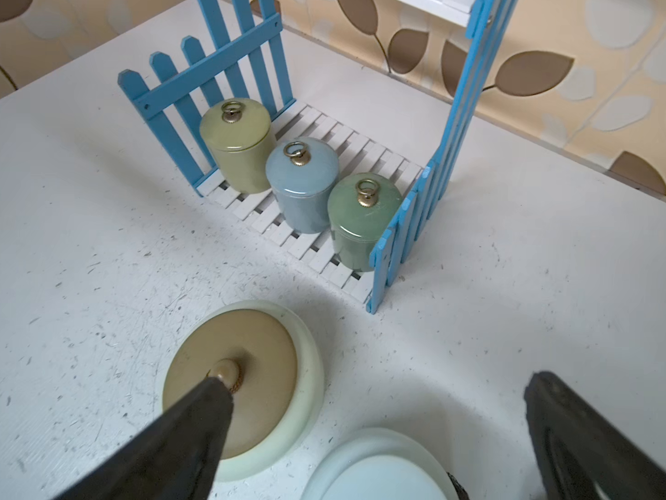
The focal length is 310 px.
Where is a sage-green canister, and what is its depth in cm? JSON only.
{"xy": [234, 128], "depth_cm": 35.1}
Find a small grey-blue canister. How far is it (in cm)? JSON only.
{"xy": [304, 162], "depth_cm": 33.1}
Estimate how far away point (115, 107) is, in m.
0.510
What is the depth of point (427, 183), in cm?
29.2
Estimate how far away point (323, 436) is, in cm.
30.8
